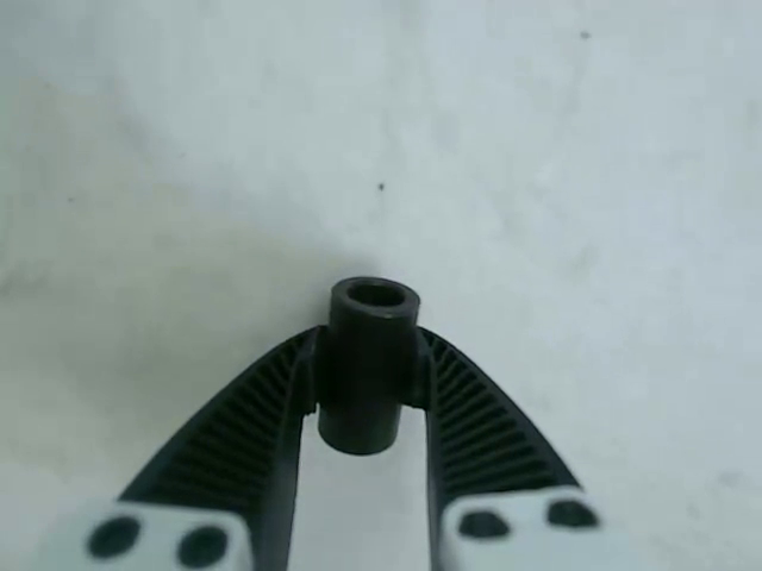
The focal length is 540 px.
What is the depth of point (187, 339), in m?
0.13
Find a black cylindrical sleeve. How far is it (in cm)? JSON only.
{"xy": [369, 393], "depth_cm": 11.5}
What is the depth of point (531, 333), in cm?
12.8
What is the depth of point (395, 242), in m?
0.12
